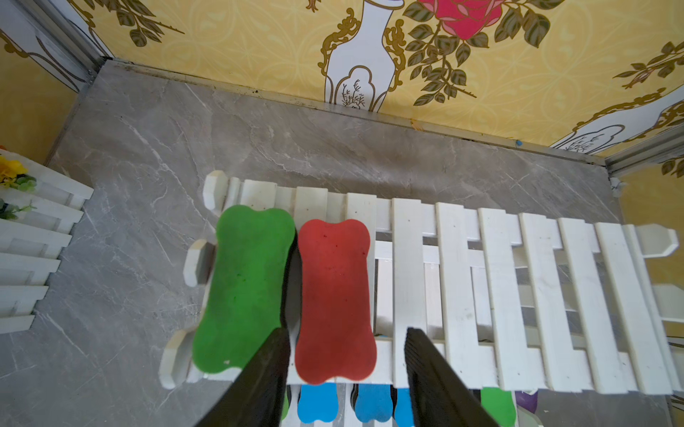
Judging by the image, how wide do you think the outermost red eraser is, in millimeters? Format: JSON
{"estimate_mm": 33}
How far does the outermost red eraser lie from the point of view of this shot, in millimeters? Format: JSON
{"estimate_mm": 110}
